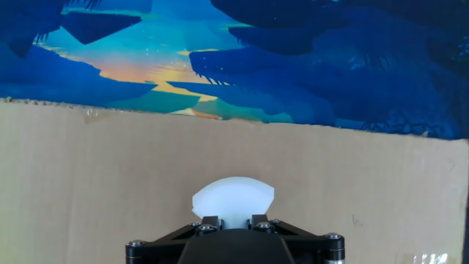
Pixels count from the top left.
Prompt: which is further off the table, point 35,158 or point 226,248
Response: point 226,248

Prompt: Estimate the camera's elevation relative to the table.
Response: about 293 mm

